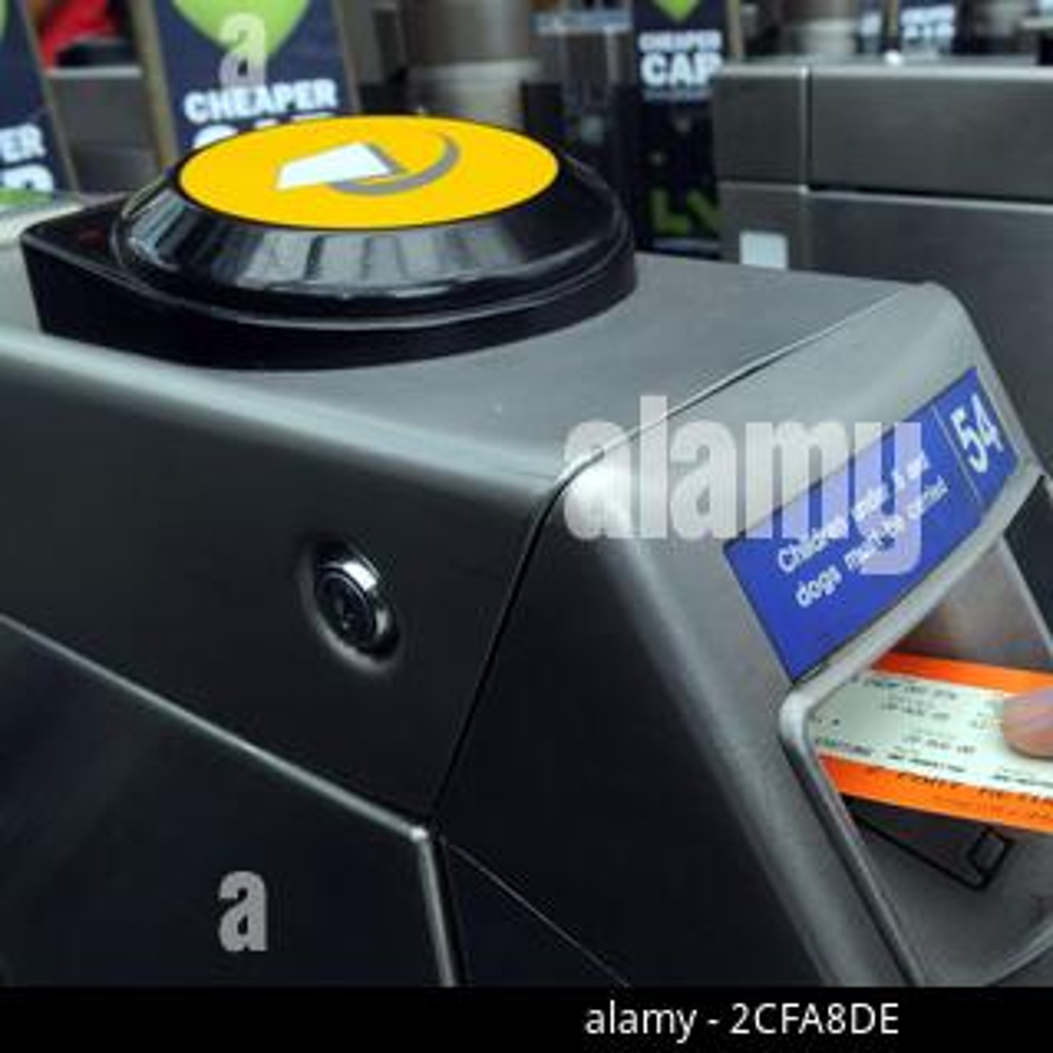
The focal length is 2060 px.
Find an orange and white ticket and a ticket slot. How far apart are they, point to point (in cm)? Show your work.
Orange and white ticket: at (965, 750), depth ≈ 47.5 cm
Ticket slot: at (965, 859), depth ≈ 50.3 cm
Offset in the image plane ≈ 3.0 cm
Depth offset = 50.3 - 47.5 = 2.8 cm
Straight-line distance = sqrt(offset in the image plane^2 + depth offset^2) = sqrt(3.0^2 + 2.8^2) = 4.1 cm
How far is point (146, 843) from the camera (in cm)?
49.1
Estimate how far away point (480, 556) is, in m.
0.412
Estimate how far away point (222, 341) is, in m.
0.448
